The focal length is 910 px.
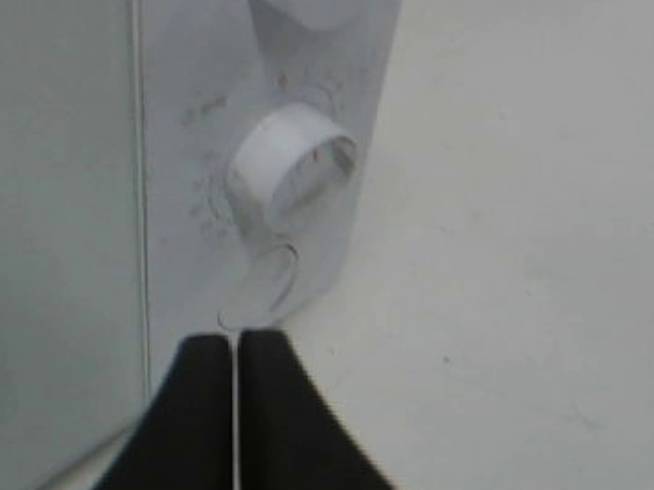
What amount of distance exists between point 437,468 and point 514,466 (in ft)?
0.089

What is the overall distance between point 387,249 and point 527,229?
0.064 metres

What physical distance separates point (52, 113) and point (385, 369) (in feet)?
0.651

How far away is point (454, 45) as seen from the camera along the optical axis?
497mm

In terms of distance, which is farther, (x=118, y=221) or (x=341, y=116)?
(x=341, y=116)

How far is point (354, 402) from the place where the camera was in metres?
0.343

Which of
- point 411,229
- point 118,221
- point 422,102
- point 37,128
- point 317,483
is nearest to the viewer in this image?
point 317,483

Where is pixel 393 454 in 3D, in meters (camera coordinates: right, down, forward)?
(0.022, 0.072, 0.331)

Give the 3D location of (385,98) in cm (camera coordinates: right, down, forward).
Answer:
(3.0, -7.4, 46.1)

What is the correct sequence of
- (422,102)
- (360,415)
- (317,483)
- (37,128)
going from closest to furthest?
(317,483) < (37,128) < (360,415) < (422,102)

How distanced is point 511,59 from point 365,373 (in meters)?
0.221

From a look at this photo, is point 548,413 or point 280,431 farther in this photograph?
point 548,413

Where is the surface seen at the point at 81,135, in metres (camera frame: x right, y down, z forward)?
(-0.055, -0.025, 0.200)

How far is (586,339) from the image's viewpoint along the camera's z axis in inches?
14.80

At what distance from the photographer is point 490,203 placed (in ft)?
1.380

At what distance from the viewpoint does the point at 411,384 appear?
352 mm

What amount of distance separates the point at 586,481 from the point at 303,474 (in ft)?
0.890

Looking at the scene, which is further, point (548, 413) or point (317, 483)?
point (548, 413)

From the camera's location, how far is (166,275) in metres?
0.262

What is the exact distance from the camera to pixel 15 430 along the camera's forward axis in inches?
9.99

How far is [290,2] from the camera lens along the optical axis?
202mm

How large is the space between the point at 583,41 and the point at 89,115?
1.240 ft

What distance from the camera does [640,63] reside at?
503 mm
